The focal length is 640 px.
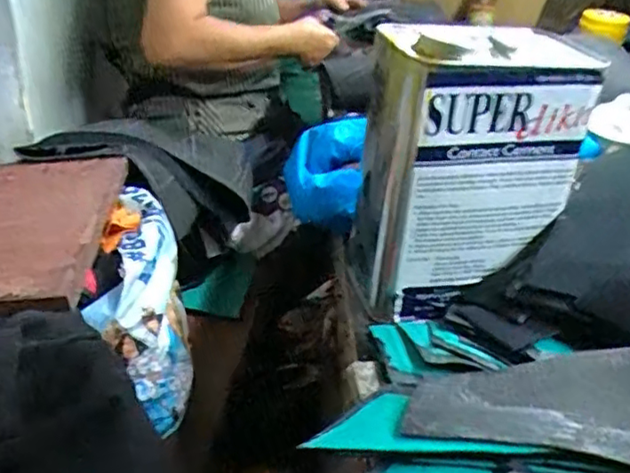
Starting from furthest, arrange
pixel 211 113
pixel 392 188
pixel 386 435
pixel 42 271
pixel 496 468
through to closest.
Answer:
pixel 211 113 > pixel 42 271 > pixel 392 188 > pixel 386 435 > pixel 496 468

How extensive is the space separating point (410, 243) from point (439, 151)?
79mm

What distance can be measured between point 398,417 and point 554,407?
0.10 m

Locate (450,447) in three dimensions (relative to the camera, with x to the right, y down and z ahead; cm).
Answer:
(8.0, 12.5, 37.9)

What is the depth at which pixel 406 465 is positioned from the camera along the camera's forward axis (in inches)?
14.98

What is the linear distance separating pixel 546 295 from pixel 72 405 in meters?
0.38

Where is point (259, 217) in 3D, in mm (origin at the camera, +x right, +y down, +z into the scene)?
(-88, -30, 1001)

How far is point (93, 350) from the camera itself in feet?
1.79

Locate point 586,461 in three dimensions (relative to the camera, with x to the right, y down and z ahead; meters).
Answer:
(0.152, 0.126, 0.358)

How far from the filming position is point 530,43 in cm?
51.8

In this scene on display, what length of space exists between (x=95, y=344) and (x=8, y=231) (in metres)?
0.20

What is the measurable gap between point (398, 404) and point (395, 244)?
0.454ft

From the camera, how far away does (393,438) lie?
39.9 centimetres

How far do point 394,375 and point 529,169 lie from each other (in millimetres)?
195

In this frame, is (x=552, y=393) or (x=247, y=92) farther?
(x=247, y=92)

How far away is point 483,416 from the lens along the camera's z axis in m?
0.39

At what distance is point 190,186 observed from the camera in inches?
35.12

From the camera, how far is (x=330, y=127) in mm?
769

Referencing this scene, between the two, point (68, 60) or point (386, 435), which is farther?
point (68, 60)

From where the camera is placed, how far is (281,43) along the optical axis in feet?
3.91

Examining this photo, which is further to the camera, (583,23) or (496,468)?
(583,23)

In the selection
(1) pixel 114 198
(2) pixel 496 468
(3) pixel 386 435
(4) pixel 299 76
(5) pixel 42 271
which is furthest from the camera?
(4) pixel 299 76

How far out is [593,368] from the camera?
0.40 metres
